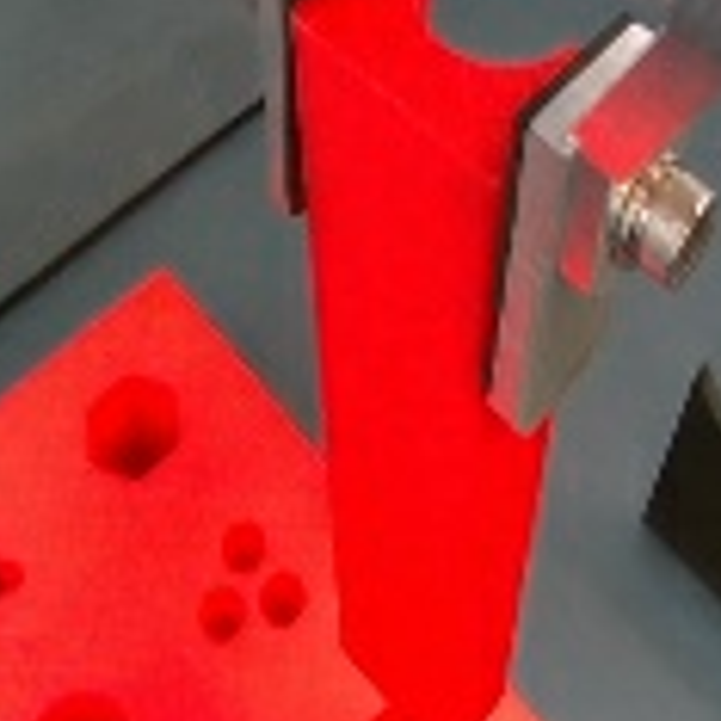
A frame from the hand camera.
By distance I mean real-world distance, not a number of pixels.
distance from pixel (x=446, y=600) to pixel (x=409, y=576): 0.01 m
depth reading for pixel (x=107, y=705): 0.30 m
depth gap pixel (x=440, y=452) vs pixel (x=693, y=3): 0.06 m
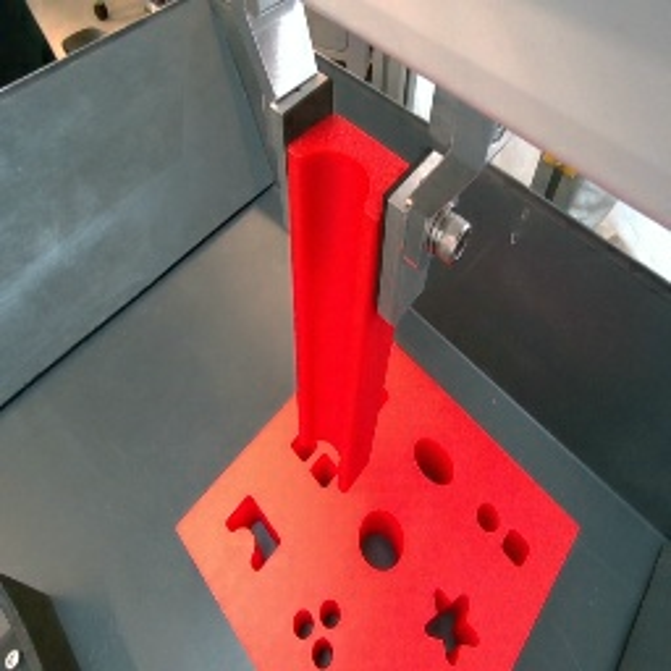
distance from pixel (x=190, y=415) to pixel (x=646, y=137): 0.42 m
depth reading for pixel (x=612, y=609): 0.34 m
depth gap pixel (x=121, y=197) vs pixel (x=646, y=137): 0.43 m
